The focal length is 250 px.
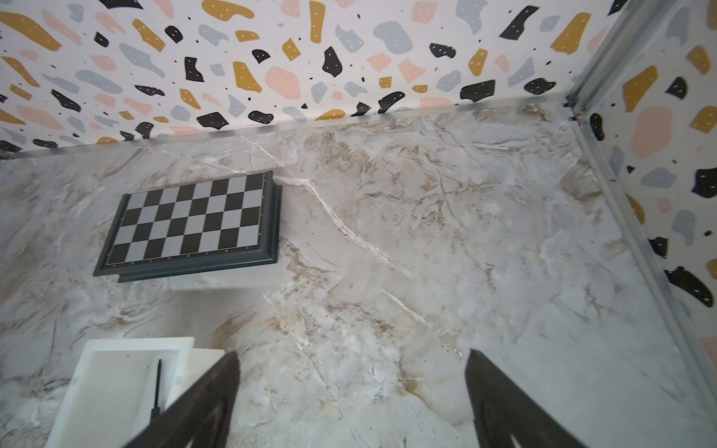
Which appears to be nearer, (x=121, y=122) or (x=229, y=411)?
(x=229, y=411)

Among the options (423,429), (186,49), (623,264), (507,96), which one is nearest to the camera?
(423,429)

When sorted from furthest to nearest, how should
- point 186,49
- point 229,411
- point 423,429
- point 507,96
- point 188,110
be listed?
point 188,110 > point 507,96 > point 186,49 > point 423,429 > point 229,411

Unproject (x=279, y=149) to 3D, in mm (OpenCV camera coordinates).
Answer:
(-131, -122, 446)

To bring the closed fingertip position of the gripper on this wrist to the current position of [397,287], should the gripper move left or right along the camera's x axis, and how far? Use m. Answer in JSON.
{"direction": "right", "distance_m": 0.056}

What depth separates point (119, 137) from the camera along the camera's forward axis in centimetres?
53.5

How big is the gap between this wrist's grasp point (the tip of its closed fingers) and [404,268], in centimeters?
24.2

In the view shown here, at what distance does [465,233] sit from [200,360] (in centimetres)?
34.1

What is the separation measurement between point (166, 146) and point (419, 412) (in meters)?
0.587

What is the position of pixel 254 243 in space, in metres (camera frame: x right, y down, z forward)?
(-0.131, 0.025, 0.331)

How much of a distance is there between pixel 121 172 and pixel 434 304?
1.951ft

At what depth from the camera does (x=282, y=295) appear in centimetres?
33.5

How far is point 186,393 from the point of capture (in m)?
0.072

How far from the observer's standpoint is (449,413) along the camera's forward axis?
25.9 cm

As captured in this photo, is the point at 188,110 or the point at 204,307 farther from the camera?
the point at 188,110

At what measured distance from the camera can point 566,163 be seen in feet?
1.175

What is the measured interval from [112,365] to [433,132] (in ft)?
1.666

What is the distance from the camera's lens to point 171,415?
6.5 centimetres

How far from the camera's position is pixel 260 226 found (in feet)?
1.119

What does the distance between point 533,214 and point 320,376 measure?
0.332 m

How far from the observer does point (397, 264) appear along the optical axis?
33.2 centimetres

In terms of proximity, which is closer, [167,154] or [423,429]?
[423,429]

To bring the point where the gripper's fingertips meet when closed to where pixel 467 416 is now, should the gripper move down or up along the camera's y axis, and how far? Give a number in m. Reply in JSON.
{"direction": "down", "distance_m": 0.134}

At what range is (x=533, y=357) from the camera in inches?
10.58

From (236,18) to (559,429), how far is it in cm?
47.4

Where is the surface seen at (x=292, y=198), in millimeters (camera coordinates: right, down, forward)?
(-96, -35, 398)

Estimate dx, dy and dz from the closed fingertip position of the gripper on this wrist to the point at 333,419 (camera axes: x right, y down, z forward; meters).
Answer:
(-0.022, 0.147, 0.175)
